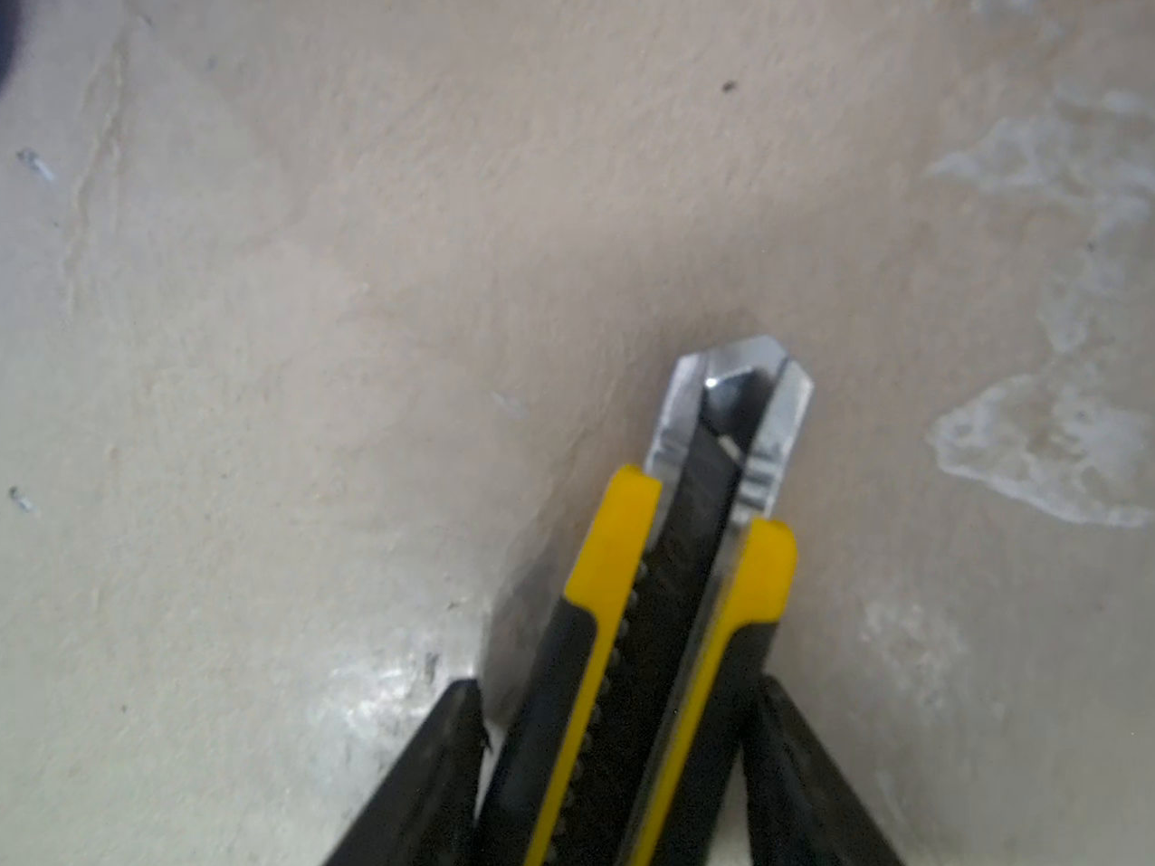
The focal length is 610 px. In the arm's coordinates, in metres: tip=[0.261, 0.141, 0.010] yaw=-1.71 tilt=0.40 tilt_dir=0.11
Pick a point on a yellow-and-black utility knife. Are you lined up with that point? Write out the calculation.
Yellow-and-black utility knife: at (658, 639)
Going straight down, the gripper lands at: (607, 725)
Offset right in the image ≈ 0.008 m
Offset up in the image ≈ 0.014 m
Image right, in the arm's axes = (cos(yaw), sin(yaw)) = (cos(-1.71), sin(-1.71)) = (-0.139, -0.990)
Image up, in the arm's axes = (-sin(yaw), cos(yaw)) = (0.990, -0.139)
Move = offset right * image right + offset up * image up = 0.008 * (-0.139, -0.990) + 0.014 * (0.990, -0.139) = (0.013, -0.010) m
New position = tip + move = (0.261, 0.141) + (0.013, -0.010) = (0.274, 0.131) m
Length of the move = sqrt(0.013^2 + (-0.010)^2) = 0.016 m
Lined up (within 0.02 m)? 0.016 < 0.02, so yes
